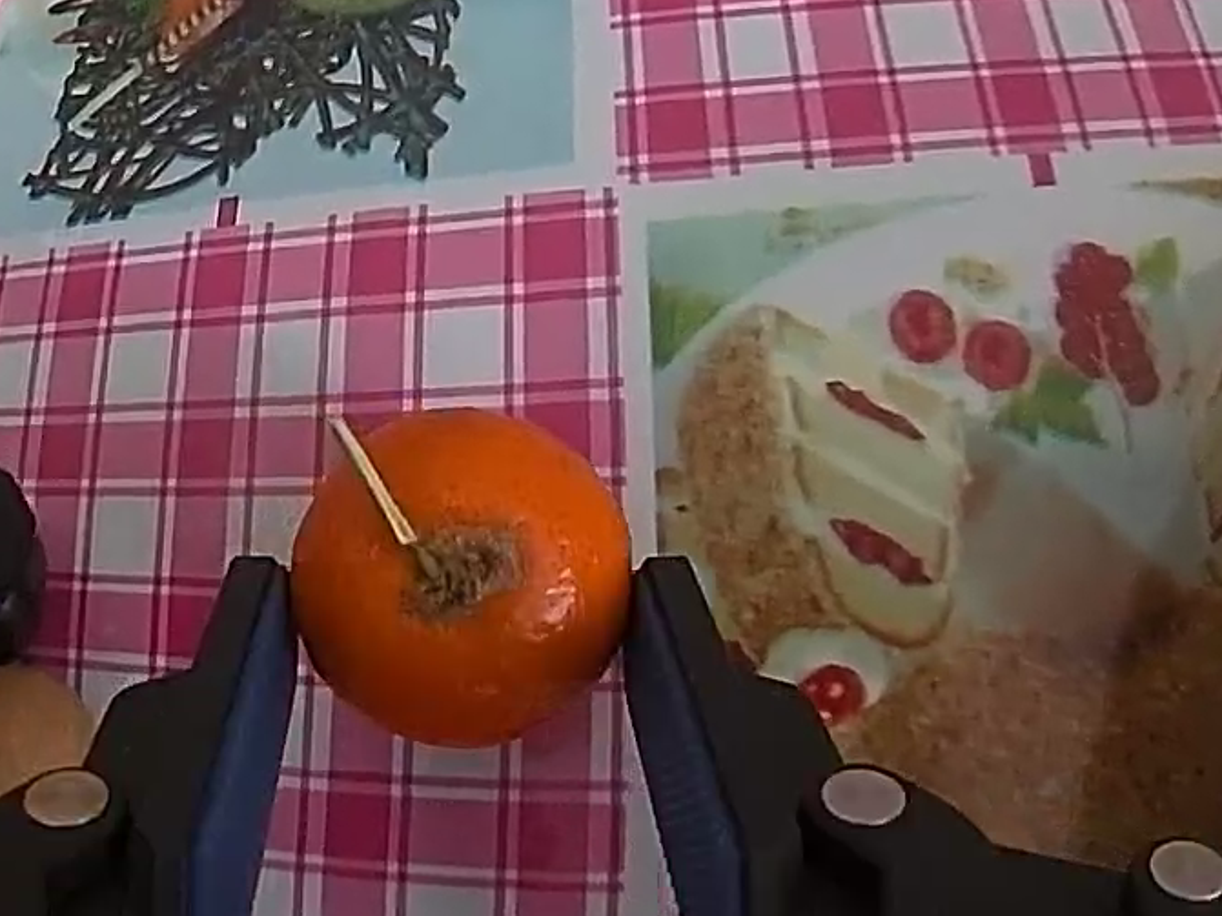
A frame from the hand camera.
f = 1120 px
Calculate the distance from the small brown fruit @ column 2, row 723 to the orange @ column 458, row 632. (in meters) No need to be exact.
0.07 metres

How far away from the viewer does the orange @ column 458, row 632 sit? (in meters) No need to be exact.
0.10 metres

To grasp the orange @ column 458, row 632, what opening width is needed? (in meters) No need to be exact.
0.04 metres

